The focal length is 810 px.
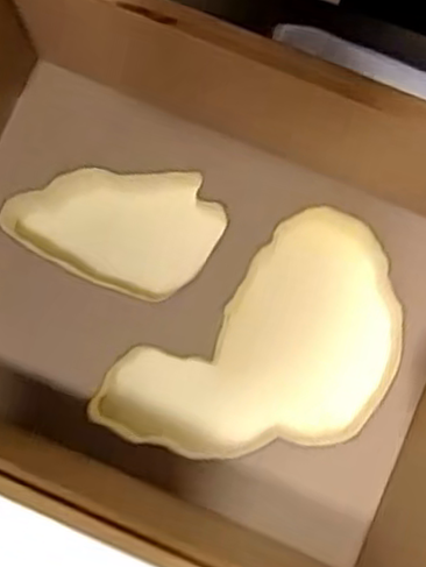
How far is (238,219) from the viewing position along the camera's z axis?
52.6cm

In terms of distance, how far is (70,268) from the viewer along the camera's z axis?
1.763ft

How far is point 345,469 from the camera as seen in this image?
511 millimetres

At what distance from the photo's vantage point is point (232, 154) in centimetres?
52.4

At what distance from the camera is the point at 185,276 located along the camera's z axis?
530 mm

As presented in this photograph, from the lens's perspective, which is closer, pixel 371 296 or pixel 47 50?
pixel 47 50

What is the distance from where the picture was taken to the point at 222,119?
0.510 metres

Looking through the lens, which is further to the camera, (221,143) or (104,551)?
(104,551)

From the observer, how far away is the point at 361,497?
0.505 meters

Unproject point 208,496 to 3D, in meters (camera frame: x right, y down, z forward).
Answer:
(-0.003, 0.135, 0.512)

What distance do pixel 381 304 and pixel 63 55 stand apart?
26.3cm

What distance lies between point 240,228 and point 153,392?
0.402 feet

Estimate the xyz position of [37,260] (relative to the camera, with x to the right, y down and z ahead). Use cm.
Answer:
(-11.7, -1.6, 53.4)

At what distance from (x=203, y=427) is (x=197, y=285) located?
0.304 ft

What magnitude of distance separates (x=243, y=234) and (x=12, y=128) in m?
0.171

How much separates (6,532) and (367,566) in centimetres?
25.6

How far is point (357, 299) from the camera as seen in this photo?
54.7 cm

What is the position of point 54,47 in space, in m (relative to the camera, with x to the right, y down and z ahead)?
(-0.096, -0.143, 0.481)

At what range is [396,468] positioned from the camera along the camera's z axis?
1.645 ft

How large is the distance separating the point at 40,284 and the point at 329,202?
0.650ft
